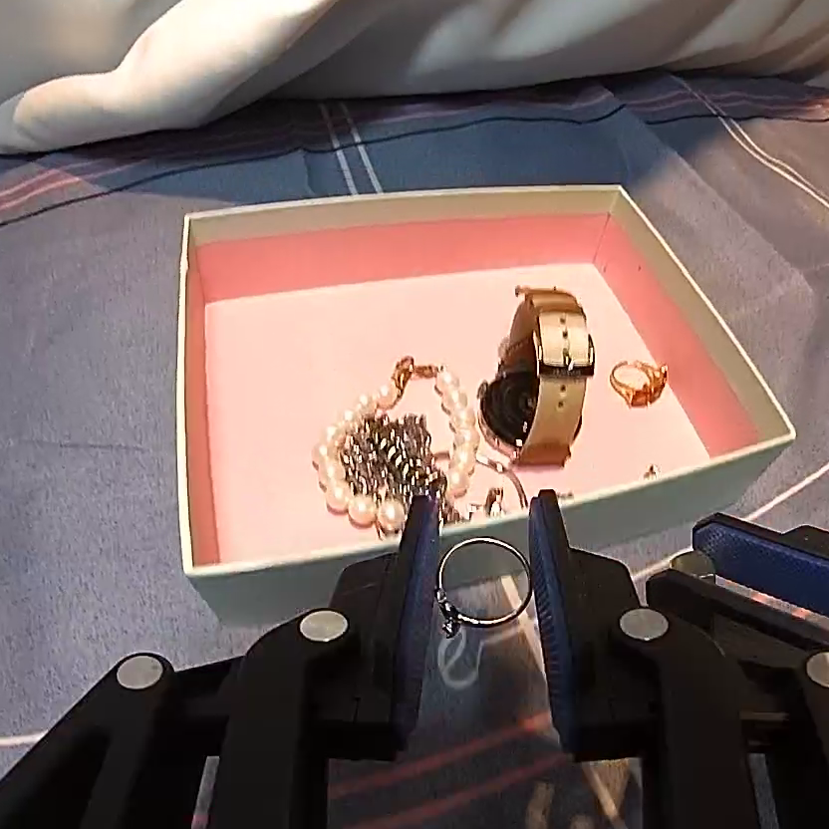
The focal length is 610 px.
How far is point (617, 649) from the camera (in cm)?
7.5
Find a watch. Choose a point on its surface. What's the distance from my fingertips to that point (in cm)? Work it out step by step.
Where the fingertips would meet: at (485, 514), depth ≈ 13.1 cm
Watch: at (544, 382), depth ≈ 19.7 cm
Forward = object depth - fingertip depth = 19.7 - 13.1 = 6.6 cm
Right of the fingertips ≈ 1.9 cm
Down from the fingertips ≈ -2.6 cm
Total distance = √(forward² + right² + down²) = √(6.6² + 1.9² + (-2.6)²) = 7.3 cm
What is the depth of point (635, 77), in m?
0.47
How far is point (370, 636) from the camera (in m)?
0.08
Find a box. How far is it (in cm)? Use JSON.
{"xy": [300, 306], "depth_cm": 26.1}
